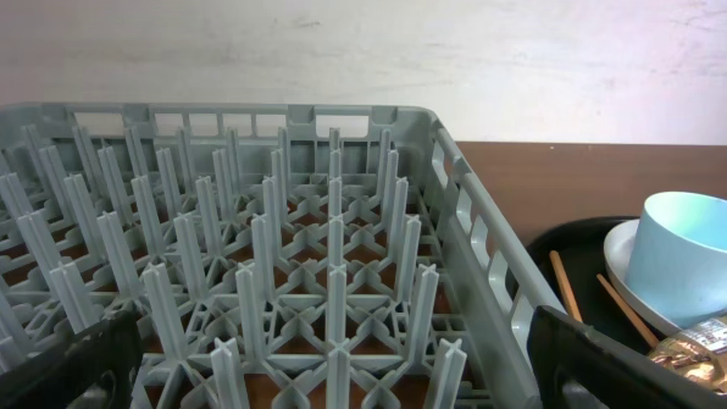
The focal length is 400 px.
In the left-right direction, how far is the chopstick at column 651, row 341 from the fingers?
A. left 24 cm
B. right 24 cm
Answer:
B. right 24 cm
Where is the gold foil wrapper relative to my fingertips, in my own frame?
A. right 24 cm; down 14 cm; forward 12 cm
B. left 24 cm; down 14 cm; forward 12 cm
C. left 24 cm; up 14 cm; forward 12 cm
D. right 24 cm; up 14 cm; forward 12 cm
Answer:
A. right 24 cm; down 14 cm; forward 12 cm
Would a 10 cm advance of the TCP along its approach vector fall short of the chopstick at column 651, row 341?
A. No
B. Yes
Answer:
B. Yes
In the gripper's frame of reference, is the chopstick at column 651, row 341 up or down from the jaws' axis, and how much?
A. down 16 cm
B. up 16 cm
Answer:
A. down 16 cm
